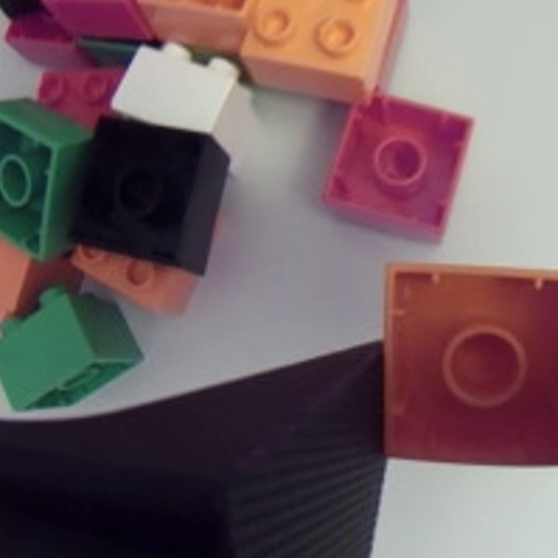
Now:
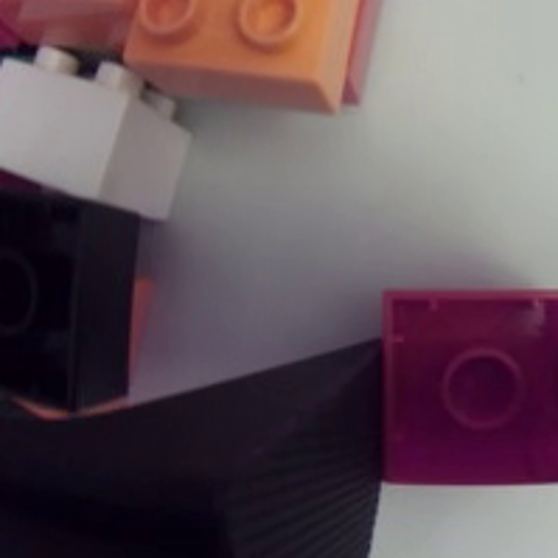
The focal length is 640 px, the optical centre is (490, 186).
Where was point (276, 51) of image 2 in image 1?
[339, 57]
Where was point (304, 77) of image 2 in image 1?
[355, 74]
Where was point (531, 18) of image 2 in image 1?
[504, 62]
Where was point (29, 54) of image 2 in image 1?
[157, 46]
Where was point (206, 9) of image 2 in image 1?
[298, 28]
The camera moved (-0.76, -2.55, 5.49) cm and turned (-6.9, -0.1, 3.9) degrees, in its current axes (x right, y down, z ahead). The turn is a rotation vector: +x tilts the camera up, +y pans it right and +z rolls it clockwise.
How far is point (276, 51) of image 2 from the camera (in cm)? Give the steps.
In image 1: (339, 57)
Lens distortion: too large to triangulate
Depth: about 8.2 cm
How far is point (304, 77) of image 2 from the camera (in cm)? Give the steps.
In image 1: (355, 74)
Lens distortion: too large to triangulate
Depth: about 8.3 cm
